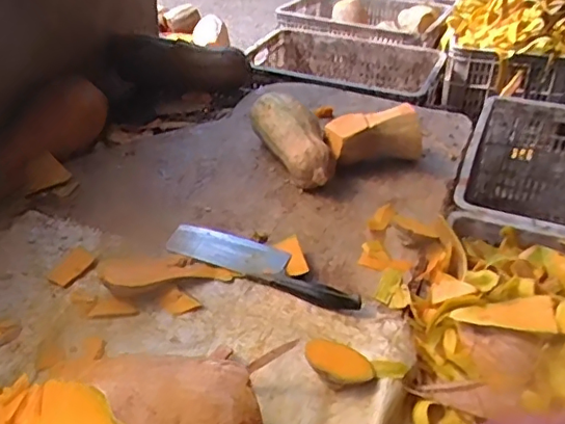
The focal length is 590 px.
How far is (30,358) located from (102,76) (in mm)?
834

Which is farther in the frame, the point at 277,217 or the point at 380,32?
the point at 380,32

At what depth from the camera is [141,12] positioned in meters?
1.441

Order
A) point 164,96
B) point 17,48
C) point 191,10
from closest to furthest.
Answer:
1. point 17,48
2. point 164,96
3. point 191,10

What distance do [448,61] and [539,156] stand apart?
47.6cm

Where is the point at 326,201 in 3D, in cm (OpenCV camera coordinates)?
(7.1, -1.7, 94.1)

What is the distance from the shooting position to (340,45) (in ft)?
5.998

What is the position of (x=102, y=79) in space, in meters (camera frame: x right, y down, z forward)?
(-0.405, -0.298, 1.306)

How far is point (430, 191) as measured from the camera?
39.70 inches

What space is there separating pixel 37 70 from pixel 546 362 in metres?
0.938

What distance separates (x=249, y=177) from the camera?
1.003 metres

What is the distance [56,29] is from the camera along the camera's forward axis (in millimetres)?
1111

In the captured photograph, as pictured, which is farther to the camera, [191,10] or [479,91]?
[191,10]

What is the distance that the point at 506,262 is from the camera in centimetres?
83.7

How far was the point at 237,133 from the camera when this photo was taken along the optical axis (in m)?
1.157

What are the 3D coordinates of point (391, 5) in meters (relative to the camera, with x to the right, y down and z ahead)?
(0.409, -0.777, 2.219)

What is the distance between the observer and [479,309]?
71.5cm

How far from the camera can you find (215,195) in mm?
939

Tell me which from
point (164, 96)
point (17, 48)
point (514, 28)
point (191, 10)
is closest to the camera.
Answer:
point (17, 48)

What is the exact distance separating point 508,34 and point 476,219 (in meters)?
0.922

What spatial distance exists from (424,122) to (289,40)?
79.0 centimetres

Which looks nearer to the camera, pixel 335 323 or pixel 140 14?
pixel 335 323

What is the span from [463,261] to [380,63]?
43.06 inches
